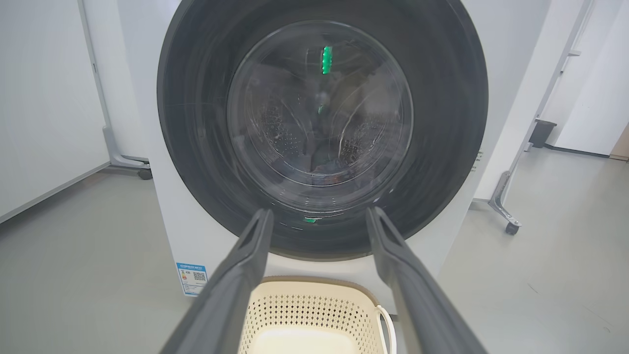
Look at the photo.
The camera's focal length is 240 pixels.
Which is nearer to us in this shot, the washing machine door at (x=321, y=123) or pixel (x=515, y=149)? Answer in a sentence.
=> The washing machine door at (x=321, y=123) is closer to the camera.
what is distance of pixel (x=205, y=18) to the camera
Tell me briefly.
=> 27.0 centimeters, roughly.
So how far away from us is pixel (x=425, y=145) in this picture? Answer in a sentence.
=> It's about 34.8 centimeters away.
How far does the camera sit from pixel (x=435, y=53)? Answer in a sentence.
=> I'd say 28.3 centimeters.
